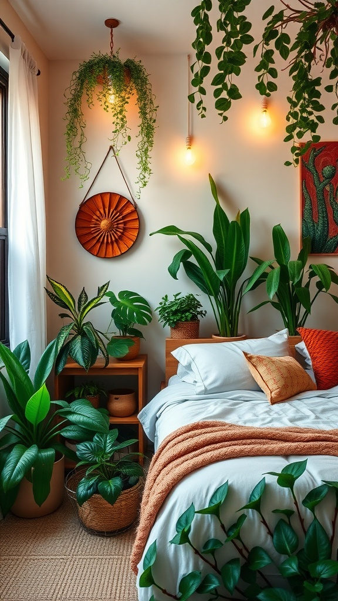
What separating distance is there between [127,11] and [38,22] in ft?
1.88

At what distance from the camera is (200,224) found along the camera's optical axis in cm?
345

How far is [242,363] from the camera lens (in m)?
2.70

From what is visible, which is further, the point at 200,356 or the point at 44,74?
the point at 44,74

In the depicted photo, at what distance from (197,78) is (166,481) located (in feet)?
4.07

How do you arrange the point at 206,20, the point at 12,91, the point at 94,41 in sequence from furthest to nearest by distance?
the point at 94,41 → the point at 12,91 → the point at 206,20

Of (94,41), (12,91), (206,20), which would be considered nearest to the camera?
(206,20)

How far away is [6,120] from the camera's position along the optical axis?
2863 mm

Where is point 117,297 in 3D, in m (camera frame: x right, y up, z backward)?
(-0.38, 0.02, -3.47)

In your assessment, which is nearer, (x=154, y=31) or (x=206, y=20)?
(x=206, y=20)

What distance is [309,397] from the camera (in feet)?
8.38

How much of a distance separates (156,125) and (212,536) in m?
2.79

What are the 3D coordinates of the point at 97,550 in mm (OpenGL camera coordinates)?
(-326, -1135, -2156)

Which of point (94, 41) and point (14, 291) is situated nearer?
point (14, 291)

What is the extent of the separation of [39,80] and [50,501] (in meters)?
2.67

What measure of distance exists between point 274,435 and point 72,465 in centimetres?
163

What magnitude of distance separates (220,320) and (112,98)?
169 cm

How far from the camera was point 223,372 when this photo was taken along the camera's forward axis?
2.62 meters

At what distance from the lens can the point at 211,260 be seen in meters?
3.48

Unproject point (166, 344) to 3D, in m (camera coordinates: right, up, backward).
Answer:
(-0.02, -0.29, -3.16)

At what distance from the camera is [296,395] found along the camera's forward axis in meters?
2.58

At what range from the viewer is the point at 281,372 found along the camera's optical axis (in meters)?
2.56

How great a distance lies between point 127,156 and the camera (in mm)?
3426
